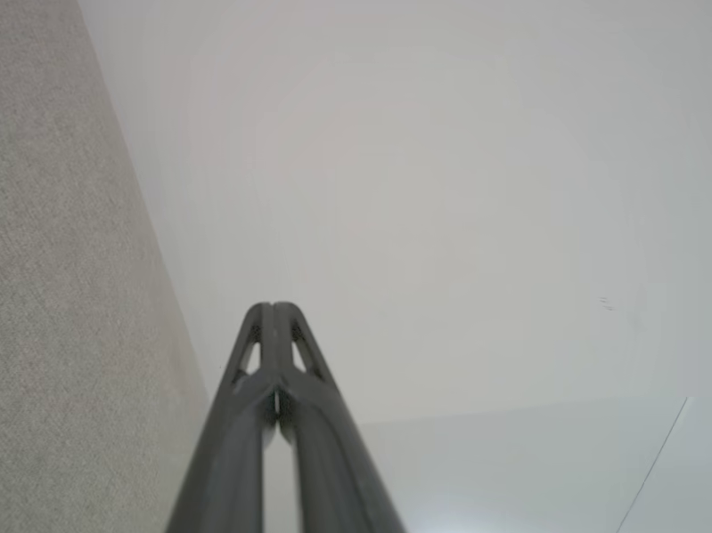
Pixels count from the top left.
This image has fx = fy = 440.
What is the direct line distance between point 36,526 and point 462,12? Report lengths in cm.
Approximately 54.2 cm.

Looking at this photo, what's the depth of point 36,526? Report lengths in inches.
It's 7.2 in away.

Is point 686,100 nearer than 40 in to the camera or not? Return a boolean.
True

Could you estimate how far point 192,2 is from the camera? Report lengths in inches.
The camera is 17.1 in from point 192,2.

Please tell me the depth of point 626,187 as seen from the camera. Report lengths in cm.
56.7 cm from the camera.

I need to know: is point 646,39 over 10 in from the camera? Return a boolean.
True

